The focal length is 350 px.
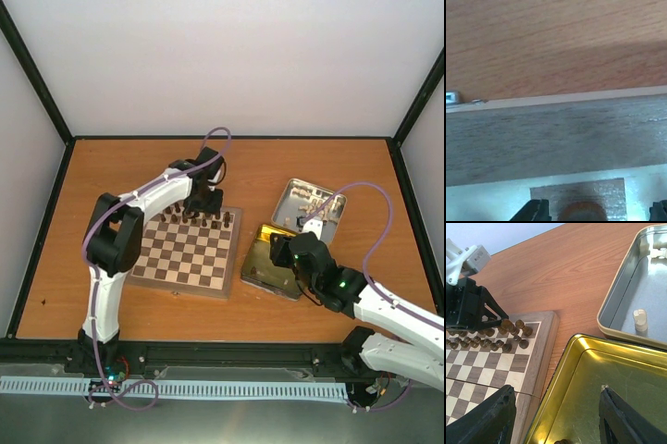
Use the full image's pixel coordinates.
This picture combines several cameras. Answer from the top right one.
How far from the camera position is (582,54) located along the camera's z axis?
13.0 centimetres

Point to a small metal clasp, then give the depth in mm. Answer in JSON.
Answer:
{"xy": [449, 98], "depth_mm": 131}

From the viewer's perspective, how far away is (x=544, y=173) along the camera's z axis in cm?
11.2

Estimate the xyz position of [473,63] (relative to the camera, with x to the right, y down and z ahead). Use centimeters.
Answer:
(-3.0, -1.7, 13.2)

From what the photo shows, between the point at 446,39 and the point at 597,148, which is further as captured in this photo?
the point at 446,39

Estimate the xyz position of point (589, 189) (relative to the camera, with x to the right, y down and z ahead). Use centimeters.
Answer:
(1.1, 2.6, 11.3)

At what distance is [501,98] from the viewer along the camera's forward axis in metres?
0.13

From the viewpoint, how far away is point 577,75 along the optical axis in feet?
0.43

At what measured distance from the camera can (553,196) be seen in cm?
11.3

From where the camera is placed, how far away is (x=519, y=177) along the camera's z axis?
0.370 feet

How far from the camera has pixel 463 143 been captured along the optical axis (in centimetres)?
11.1

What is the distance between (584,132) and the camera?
4.31 inches

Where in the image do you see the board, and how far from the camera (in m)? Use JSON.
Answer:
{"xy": [581, 130], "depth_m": 0.109}

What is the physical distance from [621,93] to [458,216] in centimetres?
6.7

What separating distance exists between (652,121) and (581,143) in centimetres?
2.4

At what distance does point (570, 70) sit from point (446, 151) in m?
0.05
